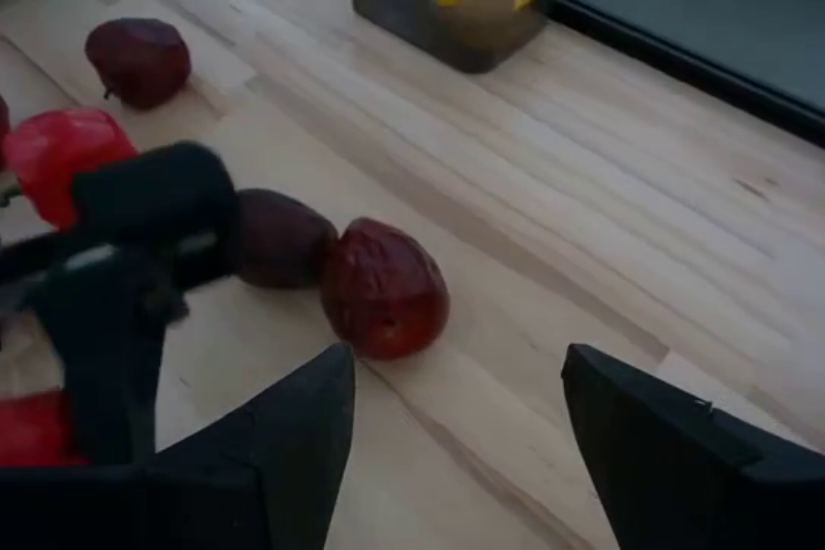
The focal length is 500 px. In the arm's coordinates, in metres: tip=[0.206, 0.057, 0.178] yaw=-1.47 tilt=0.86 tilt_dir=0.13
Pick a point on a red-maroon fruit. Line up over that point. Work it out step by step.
Red-maroon fruit: pixel (385, 291)
Spot straight below the gripper: (446, 478)
Error right in the image ≈ -0.032 m
Error up in the image ≈ 0.087 m
Image right, in the arm's axes = (cos(yaw), sin(yaw)) = (cos(-1.47), sin(-1.47)) = (0.101, -0.995)
Image up, in the arm's axes = (-sin(yaw), cos(yaw)) = (0.995, 0.101)
Move = error right · image right + error up · image up = -0.032 · (0.101, -0.995) + 0.087 · (0.995, 0.101) = (0.083, 0.041) m
Goal = tip + move = (0.206, 0.057) + (0.083, 0.041) = (0.289, 0.098) m
Length of the move = √(0.083² + 0.041²) = 0.093 m
Already lined up (within 0.02 m)? 0.093 ≥ 0.02, so no
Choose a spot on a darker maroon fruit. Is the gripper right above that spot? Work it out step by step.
Darker maroon fruit: pixel (289, 236)
Spot straight below the gripper: (446, 478)
Error right in the image ≈ -0.095 m
Error up in the image ≈ 0.135 m
Image right, in the arm's axes = (cos(yaw), sin(yaw)) = (cos(-1.47), sin(-1.47)) = (0.101, -0.995)
Image up, in the arm's axes = (-sin(yaw), cos(yaw)) = (0.995, 0.101)
Move = error right · image right + error up · image up = -0.095 · (0.101, -0.995) + 0.135 · (0.995, 0.101) = (0.125, 0.108) m
Goal = tip + move = (0.206, 0.057) + (0.125, 0.108) = (0.331, 0.165) m
Length of the move = √(0.125² + 0.108²) = 0.165 m
Lined up (within 0.02 m)? 0.165 ≥ 0.02, so no
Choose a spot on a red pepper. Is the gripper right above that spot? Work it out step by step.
Red pepper: pixel (69, 139)
Spot straight below the gripper: (446, 478)
Error right in the image ≈ -0.251 m
Error up in the image ≈ 0.204 m
Image right, in the arm's axes = (cos(yaw), sin(yaw)) = (cos(-1.47), sin(-1.47)) = (0.101, -0.995)
Image up, in the arm's axes = (-sin(yaw), cos(yaw)) = (0.995, 0.101)
Move = error right · image right + error up · image up = -0.251 · (0.101, -0.995) + 0.204 · (0.995, 0.101) = (0.178, 0.270) m
Goal = tip + move = (0.206, 0.057) + (0.178, 0.270) = (0.384, 0.327) m
Length of the move = √(0.178² + 0.270²) = 0.323 m
Lined up (within 0.02 m)? 0.323 ≥ 0.02, so no
